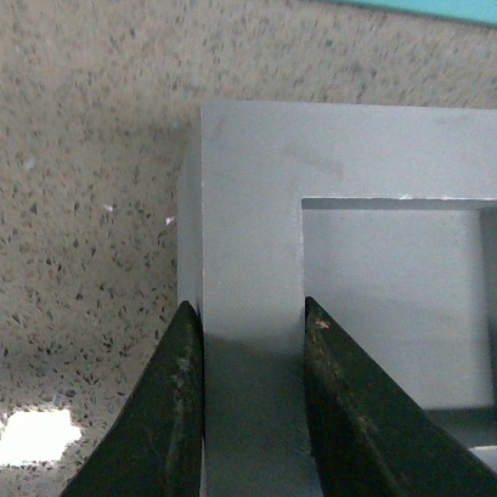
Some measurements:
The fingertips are 8 cm off the work surface.
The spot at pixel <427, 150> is 10 cm above the work surface.
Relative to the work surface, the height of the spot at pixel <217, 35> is 0 cm.
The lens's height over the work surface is 19 cm.
